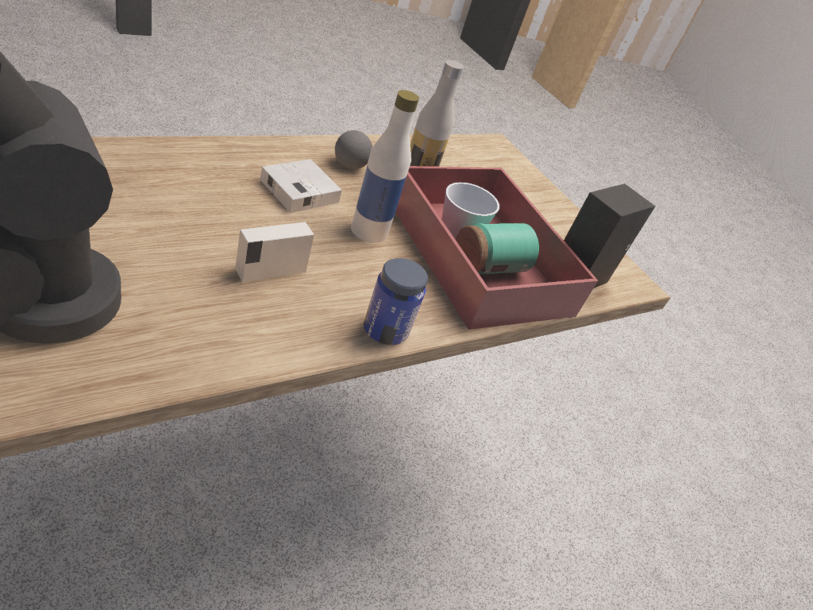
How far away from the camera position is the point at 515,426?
1745mm

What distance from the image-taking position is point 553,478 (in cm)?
165.0

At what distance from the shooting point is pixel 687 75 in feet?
14.757

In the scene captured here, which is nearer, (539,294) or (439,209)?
(539,294)

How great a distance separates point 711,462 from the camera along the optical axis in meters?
1.850

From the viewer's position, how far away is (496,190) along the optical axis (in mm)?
1137

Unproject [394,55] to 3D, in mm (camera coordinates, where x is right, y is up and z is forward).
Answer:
(-63, 1375, 3505)

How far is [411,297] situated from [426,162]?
1.233 feet

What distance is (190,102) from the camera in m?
2.539

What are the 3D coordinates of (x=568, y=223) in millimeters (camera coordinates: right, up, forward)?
(305, 153, 1200)

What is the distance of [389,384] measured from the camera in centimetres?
173.3

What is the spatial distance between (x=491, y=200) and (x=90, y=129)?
177.4 cm

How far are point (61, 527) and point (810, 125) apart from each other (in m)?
3.937

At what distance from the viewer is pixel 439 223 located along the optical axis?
3.101 ft

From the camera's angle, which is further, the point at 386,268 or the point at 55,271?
the point at 386,268

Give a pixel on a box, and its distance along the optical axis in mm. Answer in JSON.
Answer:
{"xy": [607, 229], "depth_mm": 949}

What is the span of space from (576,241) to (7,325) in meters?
0.770

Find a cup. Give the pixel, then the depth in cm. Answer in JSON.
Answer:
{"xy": [470, 202], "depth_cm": 106.1}

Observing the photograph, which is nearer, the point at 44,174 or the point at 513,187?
the point at 44,174
